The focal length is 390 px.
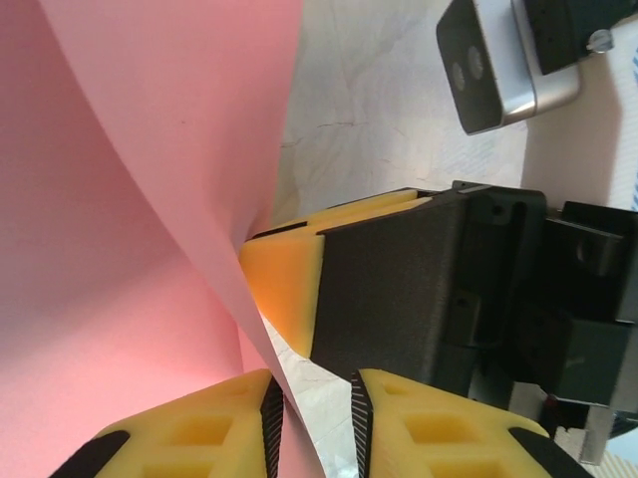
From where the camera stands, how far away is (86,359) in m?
0.105

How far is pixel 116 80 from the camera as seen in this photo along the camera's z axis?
9.0 centimetres

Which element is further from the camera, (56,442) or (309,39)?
(309,39)

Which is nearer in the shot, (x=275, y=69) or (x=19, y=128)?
(x=19, y=128)

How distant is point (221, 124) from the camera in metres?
0.117

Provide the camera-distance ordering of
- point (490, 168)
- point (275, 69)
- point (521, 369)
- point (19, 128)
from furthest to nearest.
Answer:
point (490, 168) > point (275, 69) > point (521, 369) > point (19, 128)

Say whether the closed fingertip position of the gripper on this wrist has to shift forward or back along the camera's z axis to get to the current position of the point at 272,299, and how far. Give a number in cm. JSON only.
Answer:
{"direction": "forward", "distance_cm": 2.3}

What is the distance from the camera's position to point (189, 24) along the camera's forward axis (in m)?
0.101

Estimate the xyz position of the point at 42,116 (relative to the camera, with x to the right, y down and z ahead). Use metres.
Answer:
(-0.057, -0.026, 0.081)

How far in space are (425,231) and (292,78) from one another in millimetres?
75

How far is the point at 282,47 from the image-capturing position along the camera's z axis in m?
0.128

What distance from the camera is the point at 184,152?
11.0cm

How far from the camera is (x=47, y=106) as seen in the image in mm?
81

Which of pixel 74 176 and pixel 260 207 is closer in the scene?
pixel 74 176

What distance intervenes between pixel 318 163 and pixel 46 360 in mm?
113

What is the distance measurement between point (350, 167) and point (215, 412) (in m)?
0.134

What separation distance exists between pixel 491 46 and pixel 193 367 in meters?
0.140

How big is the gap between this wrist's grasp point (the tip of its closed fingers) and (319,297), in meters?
0.023

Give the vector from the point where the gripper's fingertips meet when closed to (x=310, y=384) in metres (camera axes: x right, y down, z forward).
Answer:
(-0.002, 0.043, 0.119)

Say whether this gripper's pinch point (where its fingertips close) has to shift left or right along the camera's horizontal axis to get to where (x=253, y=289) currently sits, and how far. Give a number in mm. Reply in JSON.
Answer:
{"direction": "left", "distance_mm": 20}

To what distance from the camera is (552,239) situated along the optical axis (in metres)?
0.098

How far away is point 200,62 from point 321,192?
0.251 feet

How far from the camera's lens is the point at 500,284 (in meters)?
0.104

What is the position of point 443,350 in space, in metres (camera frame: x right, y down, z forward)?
(0.035, 0.029, 0.105)

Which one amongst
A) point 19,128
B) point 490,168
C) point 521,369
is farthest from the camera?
point 490,168

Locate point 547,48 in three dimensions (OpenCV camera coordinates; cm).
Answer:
(6.1, -5.0, 10.0)

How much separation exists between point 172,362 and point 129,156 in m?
0.070
